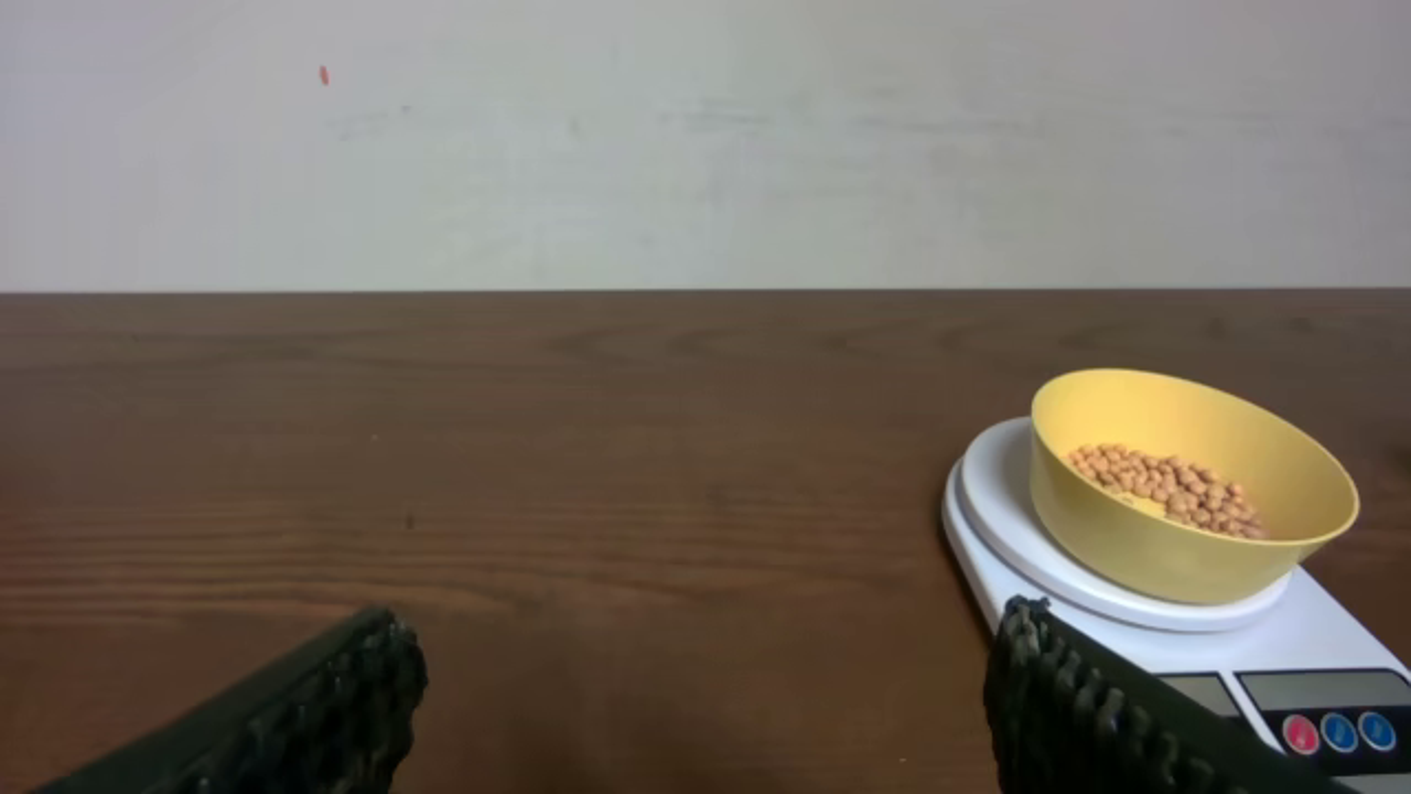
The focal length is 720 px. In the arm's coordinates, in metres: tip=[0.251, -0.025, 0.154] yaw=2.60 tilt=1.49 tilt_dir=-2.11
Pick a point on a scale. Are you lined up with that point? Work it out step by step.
Scale: at (1037, 561)
Spot straight below the gripper: below the image
Offset right in the image ≈ 0.143 m
Offset up in the image ≈ 0.160 m
Image right, in the arm's axes = (cos(yaw), sin(yaw)) = (cos(2.60), sin(2.60)) = (-0.857, 0.516)
Image up, in the arm's axes = (-sin(yaw), cos(yaw)) = (-0.516, -0.857)
Move = offset right · image right + offset up · image up = 0.143 · (-0.857, 0.516) + 0.160 · (-0.516, -0.857) = (-0.205, -0.063) m
Goal = tip + move = (0.251, -0.025) + (-0.205, -0.063) = (0.046, -0.088) m
Length of the move = √((-0.205)² + (-0.063)²) = 0.214 m
Lined up (within 0.02 m)? 0.214 ≥ 0.02, so no
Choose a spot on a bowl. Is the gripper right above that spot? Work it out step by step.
Bowl: at (1193, 479)
Spot straight below the gripper: below the image
Offset right in the image ≈ 0.227 m
Offset up in the image ≈ 0.199 m
Image right, in the arm's axes = (cos(yaw), sin(yaw)) = (cos(2.60), sin(2.60)) = (-0.857, 0.516)
Image up, in the arm's axes = (-sin(yaw), cos(yaw)) = (-0.516, -0.857)
Move = offset right · image right + offset up · image up = 0.227 · (-0.857, 0.516) + 0.199 · (-0.516, -0.857) = (-0.297, -0.053) m
Goal = tip + move = (0.251, -0.025) + (-0.297, -0.053) = (-0.046, -0.078) m
Length of the move = √((-0.297)² + (-0.053)²) = 0.302 m
Lined up (within 0.02 m)? 0.302 ≥ 0.02, so no
